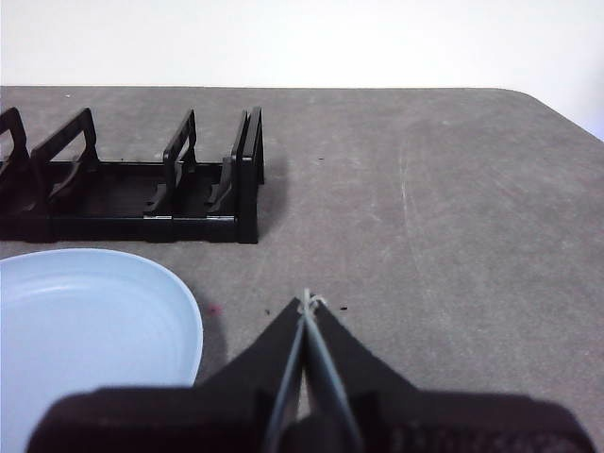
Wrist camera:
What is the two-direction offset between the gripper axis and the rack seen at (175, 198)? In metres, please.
left 0.118 metres; down 0.042 metres
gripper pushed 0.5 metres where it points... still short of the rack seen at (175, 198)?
no
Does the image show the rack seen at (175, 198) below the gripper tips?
no
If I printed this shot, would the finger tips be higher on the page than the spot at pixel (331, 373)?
yes
